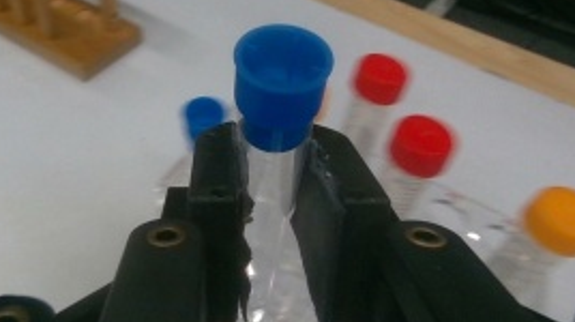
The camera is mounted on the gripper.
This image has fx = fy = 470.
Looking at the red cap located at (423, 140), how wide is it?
Close to 1.8 centimeters.
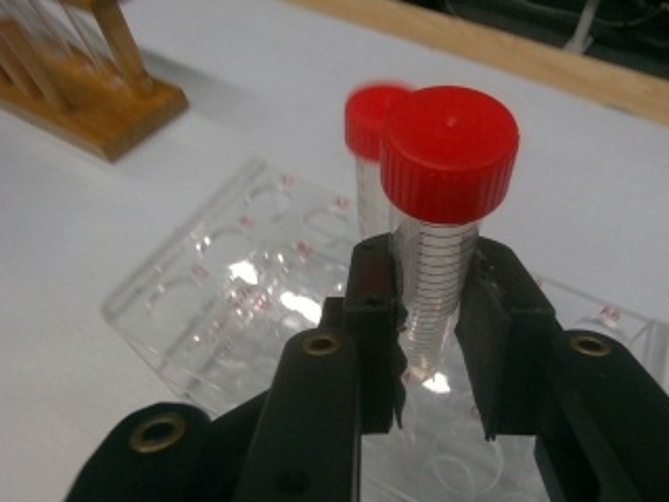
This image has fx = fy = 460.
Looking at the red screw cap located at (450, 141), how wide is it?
Close to 1.6 centimeters.
